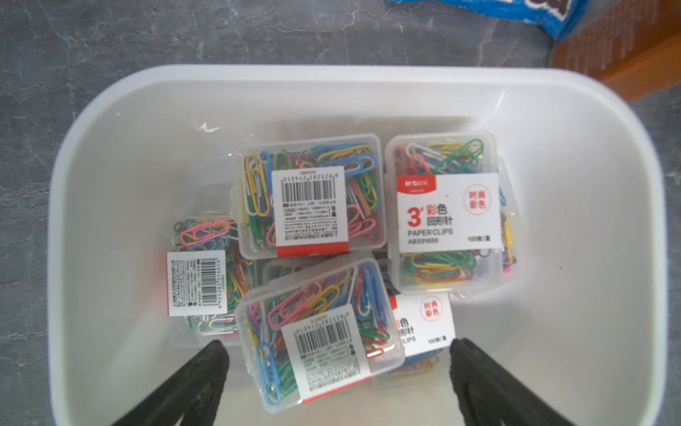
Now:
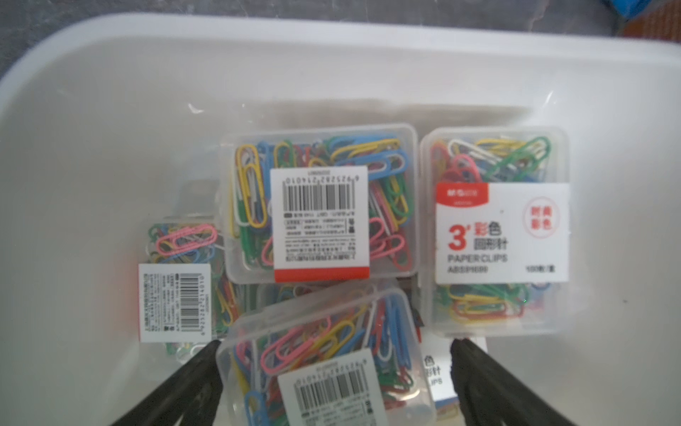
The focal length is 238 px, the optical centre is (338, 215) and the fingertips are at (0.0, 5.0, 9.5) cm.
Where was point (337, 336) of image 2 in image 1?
[327, 298]
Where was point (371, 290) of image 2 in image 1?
[351, 260]
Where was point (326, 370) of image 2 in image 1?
[318, 321]
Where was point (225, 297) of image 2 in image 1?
[236, 278]
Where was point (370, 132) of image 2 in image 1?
[346, 140]
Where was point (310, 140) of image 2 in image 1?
[301, 148]
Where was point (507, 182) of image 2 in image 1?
[450, 174]
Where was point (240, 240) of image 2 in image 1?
[249, 227]
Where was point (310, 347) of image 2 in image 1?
[306, 307]
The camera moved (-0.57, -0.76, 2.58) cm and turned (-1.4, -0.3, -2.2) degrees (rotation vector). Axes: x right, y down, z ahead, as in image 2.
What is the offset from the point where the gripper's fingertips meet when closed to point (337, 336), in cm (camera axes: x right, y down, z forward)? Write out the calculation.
Match in image 1: (327, 298)
Lens distortion: small
With the camera's turn undone = (327, 298) rotated by (1.4, 0.3, 2.2) degrees = (325, 291)
Parallax in y = 291 - 336 = -45 px
Pixels from centre = 291 - 215 = 76 px
Depth = (focal length × move down - pixels from centre × move ahead) / parallax = (238 × (-0.76) - 76 × 2.58) / (-45) = (-180.88 - 196.08) / (-45) = -376.96 / (-45) = 8.4 cm
Right of the camera ≈ 0.0 cm
Down from the camera ≈ 4.0 cm
Offset = (right, down, depth) - fingertips = (0.0, 4.0, 8.4) - (0.0, 5.0, 9.5) = (0.0, -1.0, -1.1) cm
If I closed now, would that point be between the fingertips? maybe
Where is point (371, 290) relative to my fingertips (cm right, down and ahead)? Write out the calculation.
Match in image 1: (351, 260)
Lens distortion: small
With the camera's turn undone = (351, 260) rotated by (1.4, 0.3, 2.2) degrees = (351, 255)
Parallax in y = 255 - 290 = -35 px
Pixels from centre = 255 - 215 = 40 px
Depth = (focal length × move down - pixels from centre × move ahead) / parallax = (238 × (-0.76) - 40 × 2.58) / (-35) = (-180.88 - 103.2) / (-35) = -284.08 / (-35) = 8.1 cm
Right of the camera ≈ 1.2 cm
Down from the camera ≈ 2.4 cm
Offset = (right, down, depth) - fingertips = (1.2, 2.4, 8.1) - (0.0, 5.0, 9.5) = (1.2, -2.6, -1.4) cm
If I closed now, would that point be between the fingertips? no
